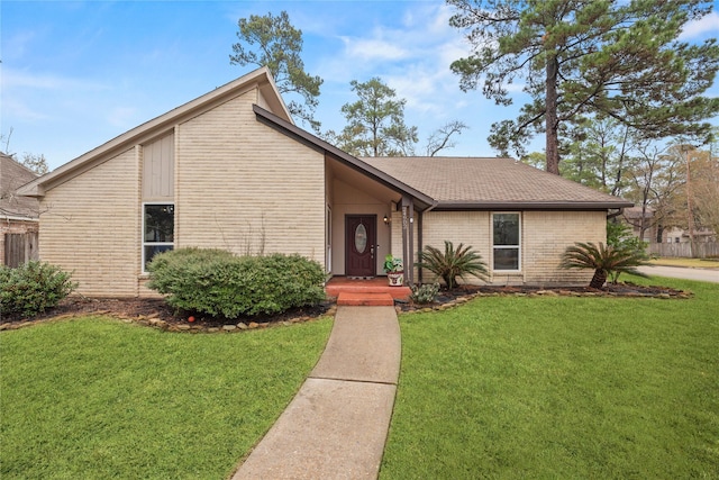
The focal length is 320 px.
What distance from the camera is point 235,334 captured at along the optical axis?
5422 mm

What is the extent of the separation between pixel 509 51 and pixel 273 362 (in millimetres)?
16619

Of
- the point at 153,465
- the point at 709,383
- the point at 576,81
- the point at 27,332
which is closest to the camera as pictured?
the point at 153,465

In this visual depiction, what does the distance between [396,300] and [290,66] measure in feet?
66.1

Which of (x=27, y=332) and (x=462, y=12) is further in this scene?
(x=462, y=12)

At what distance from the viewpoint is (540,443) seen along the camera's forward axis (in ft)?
9.57

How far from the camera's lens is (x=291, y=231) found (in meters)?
8.13

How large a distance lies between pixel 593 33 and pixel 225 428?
59.9 ft

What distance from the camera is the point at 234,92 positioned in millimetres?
8234

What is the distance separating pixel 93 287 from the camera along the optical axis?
26.7ft

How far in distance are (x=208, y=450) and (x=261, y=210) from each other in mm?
6080

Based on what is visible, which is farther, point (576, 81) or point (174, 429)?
point (576, 81)

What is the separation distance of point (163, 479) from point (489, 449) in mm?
2660

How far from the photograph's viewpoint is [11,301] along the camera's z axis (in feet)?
19.6

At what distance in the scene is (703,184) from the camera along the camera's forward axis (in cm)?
2802

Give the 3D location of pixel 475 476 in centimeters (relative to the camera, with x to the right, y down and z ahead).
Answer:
(91, 185, 252)

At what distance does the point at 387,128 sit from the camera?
2728 cm

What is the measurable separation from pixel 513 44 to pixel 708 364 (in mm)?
14434

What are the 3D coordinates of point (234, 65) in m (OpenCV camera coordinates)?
(-8.39, -11.66, 21.55)

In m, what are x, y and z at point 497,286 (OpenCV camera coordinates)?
(4.31, 1.44, 10.06)

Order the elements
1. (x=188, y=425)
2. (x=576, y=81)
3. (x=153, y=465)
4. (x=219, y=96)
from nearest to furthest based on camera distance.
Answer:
(x=153, y=465) < (x=188, y=425) < (x=219, y=96) < (x=576, y=81)

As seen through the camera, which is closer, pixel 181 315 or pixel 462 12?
pixel 181 315

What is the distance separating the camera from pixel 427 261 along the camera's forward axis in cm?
934
